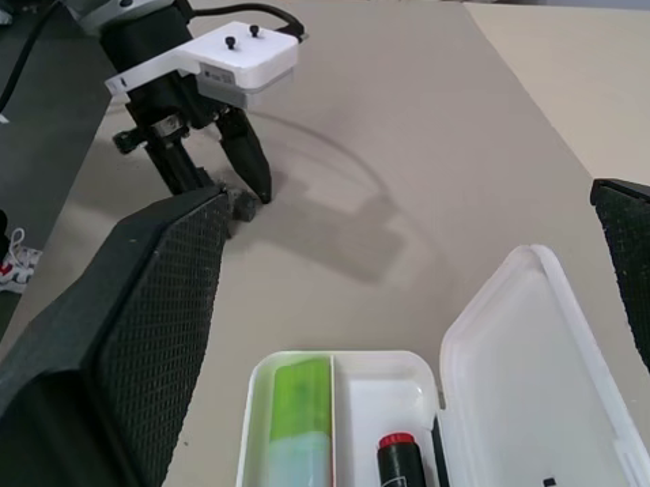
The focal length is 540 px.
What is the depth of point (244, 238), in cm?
33.3
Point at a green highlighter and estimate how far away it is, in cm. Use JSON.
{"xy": [301, 434], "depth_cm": 22.4}
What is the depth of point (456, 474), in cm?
22.3
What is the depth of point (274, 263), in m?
0.320
